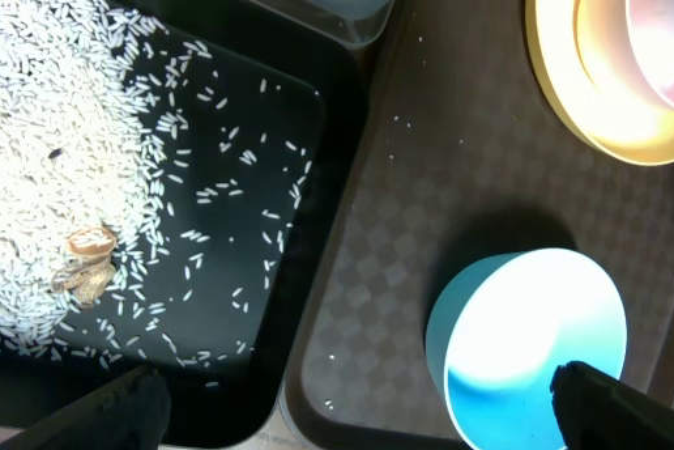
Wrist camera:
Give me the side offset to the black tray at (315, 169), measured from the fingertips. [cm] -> 2.1 cm left
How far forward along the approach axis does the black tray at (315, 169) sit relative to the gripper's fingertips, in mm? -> 145 mm
